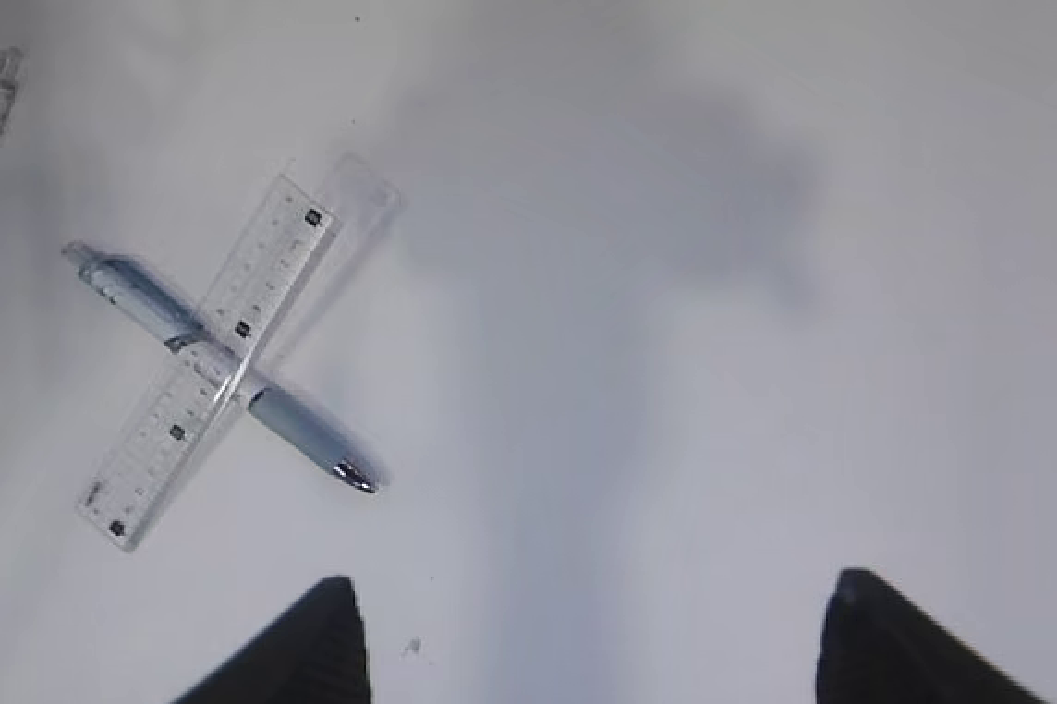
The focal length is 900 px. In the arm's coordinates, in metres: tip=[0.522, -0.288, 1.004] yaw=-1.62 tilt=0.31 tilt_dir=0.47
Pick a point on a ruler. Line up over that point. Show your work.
Ruler: at (278, 254)
Where the gripper would land: (665, 389)
Offset right in the image ≈ -0.136 m
Offset up in the image ≈ 0.047 m
Image right, in the arm's axes = (cos(yaw), sin(yaw)) = (cos(-1.62), sin(-1.62)) = (-0.049, -0.999)
Image up, in the arm's axes = (-sin(yaw), cos(yaw)) = (0.999, -0.049)
Move = offset right × image right + offset up × image up = -0.136 × (-0.049, -0.999) + 0.047 × (0.999, -0.049) = (0.054, 0.134) m
New position = tip + move = (0.522, -0.288) + (0.054, 0.134) = (0.576, -0.154) m
Distance to move = √(0.054² + 0.134²) = 0.144 m
Lined up to begin with (within 0.02 m)? 0.144 ≥ 0.02, so no
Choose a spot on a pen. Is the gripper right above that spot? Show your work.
Pen: at (117, 278)
Where the gripper would land: (665, 389)
Offset right in the image ≈ -0.206 m
Offset up in the image ≈ 0.038 m
Image right, in the arm's axes = (cos(yaw), sin(yaw)) = (cos(-1.62), sin(-1.62)) = (-0.049, -0.999)
Image up, in the arm's axes = (-sin(yaw), cos(yaw)) = (0.999, -0.049)
Move = offset right × image right + offset up × image up = -0.206 × (-0.049, -0.999) + 0.038 × (0.999, -0.049) = (0.048, 0.204) m
New position = tip + move = (0.522, -0.288) + (0.048, 0.204) = (0.570, -0.084) m
Distance to move = √(0.048² + 0.204²) = 0.210 m
Lined up (within 0.02 m)? 0.210 ≥ 0.02, so no
